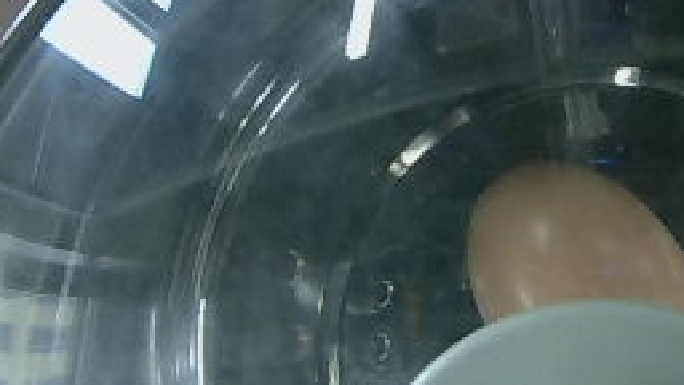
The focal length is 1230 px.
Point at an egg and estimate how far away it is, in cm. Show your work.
Position in the image: (562, 236)
Edges: (468, 243), (671, 237)
Apparent size = √((671 − 468)² + (243 − 237)²) = 203 px
True size ≈ 4.3 cm
Distance = focal length × true size ÷ apparent size = 1230 × 4.3 ÷ 203 = 26.1 cm
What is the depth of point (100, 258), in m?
0.232
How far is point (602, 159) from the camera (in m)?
0.288
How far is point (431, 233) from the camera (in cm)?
28.8
